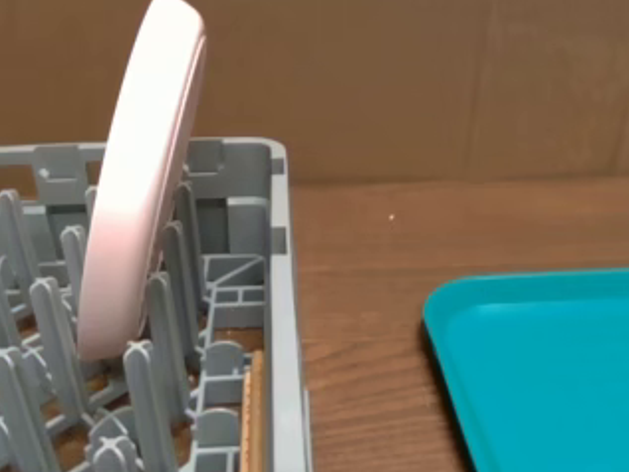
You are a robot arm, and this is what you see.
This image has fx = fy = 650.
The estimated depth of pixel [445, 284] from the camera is 41.7 centimeters.
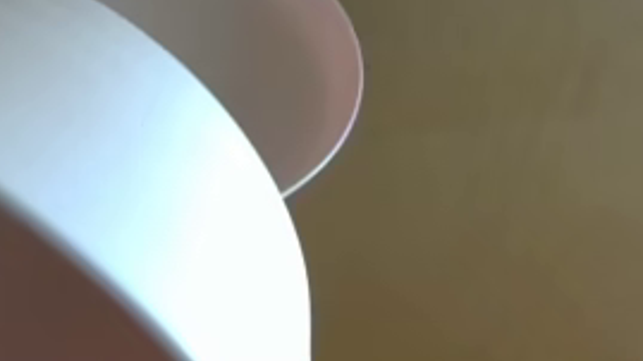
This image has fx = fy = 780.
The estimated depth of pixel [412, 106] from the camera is 74.7 centimeters.
